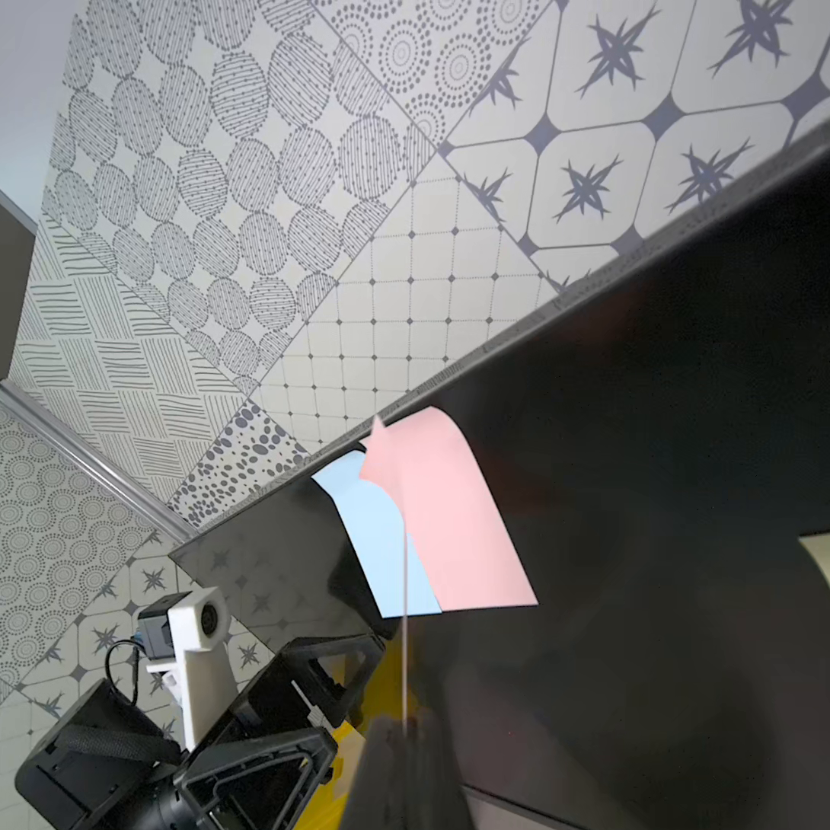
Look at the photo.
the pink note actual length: 3.5 inches
